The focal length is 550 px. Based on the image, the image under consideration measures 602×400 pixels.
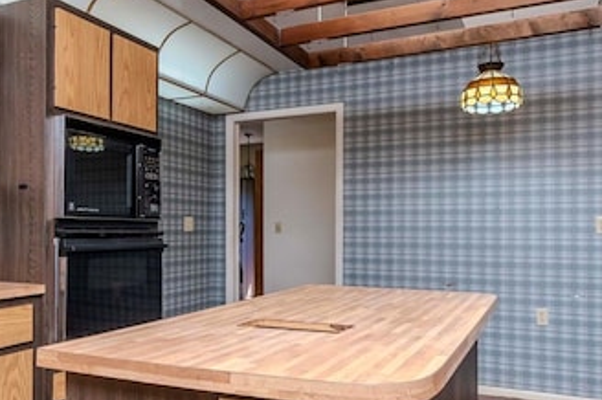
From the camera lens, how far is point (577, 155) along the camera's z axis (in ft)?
12.7

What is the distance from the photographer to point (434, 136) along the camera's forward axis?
425 cm

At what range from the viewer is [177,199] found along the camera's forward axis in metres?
4.50

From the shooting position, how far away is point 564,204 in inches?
154

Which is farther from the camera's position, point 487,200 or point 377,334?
point 487,200

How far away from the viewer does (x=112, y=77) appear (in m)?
2.88

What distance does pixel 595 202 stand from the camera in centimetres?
384

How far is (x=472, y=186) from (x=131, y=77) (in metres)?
2.54

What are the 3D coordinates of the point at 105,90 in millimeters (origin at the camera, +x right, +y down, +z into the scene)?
(-1034, -573, 2820)

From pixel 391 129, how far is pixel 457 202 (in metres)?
0.77

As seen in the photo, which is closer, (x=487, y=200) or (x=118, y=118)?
(x=118, y=118)

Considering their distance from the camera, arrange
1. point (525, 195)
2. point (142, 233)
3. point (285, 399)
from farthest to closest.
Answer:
point (525, 195), point (142, 233), point (285, 399)

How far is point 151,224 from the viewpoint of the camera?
313 cm

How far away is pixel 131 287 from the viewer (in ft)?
9.54

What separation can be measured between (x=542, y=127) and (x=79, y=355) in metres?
3.68

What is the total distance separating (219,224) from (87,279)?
2.50 meters

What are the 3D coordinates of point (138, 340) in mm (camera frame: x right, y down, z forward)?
(-376, 324, 1233)

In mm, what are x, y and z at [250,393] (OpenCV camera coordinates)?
(-90, 338, 947)

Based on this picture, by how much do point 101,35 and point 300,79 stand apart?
224 cm

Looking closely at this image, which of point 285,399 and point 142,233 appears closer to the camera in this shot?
point 285,399

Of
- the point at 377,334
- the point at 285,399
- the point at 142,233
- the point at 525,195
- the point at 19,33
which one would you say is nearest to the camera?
the point at 285,399

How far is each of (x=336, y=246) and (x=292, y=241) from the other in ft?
3.29

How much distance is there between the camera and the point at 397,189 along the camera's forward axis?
4.36 metres
